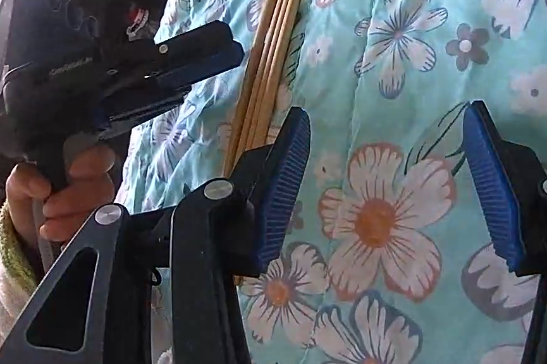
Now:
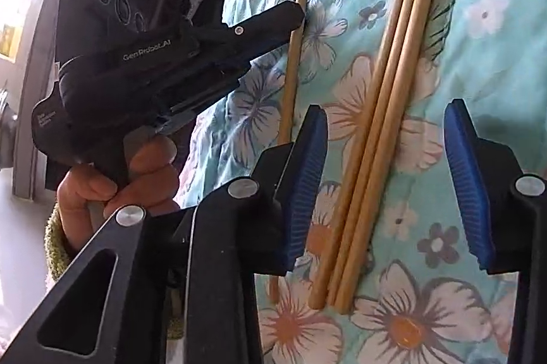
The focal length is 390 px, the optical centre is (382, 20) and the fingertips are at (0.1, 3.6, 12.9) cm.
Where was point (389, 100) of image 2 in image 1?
[259, 115]
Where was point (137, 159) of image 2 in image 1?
[75, 166]
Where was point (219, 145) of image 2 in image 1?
[145, 167]
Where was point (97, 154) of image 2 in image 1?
[39, 155]
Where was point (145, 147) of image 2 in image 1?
[84, 155]
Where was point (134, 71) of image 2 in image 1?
[68, 84]
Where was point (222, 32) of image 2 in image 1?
[149, 49]
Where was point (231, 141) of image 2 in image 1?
[155, 162]
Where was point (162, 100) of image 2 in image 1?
[101, 109]
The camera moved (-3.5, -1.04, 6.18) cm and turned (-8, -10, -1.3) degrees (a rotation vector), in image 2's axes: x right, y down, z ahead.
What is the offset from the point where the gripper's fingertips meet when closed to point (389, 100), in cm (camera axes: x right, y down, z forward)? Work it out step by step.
Same point in image 1: (259, 115)
Lens distortion: too large to triangulate
Depth by eye ≈ 16.0 cm
Right of the camera = (x − centre x) × depth / focal length = (389 − 382) × 16.0 / 390 = 0.3 cm
Down from the camera = (y − centre y) × depth / focal length = (100 − 20) × 16.0 / 390 = 3.3 cm
From the fingertips = (right, down, depth) − fingertips = (0.3, 3.3, 16.0) − (0.1, 3.6, 12.9) = (0.2, -0.3, 3.1) cm
Would the fingertips close on that exact spot? no
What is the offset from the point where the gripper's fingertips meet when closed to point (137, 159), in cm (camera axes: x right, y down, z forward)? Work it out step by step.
Same point in image 1: (75, 166)
Lens distortion: too large to triangulate
Depth by eye ≈ 17.7 cm
Right of the camera ≈ -13.8 cm
Down from the camera ≈ 7.9 cm
From the fingertips = (right, down, depth) − fingertips = (-13.8, 7.9, 17.7) − (0.1, 3.6, 12.9) = (-13.9, 4.3, 4.8) cm
Would the fingertips close on that exact spot? no
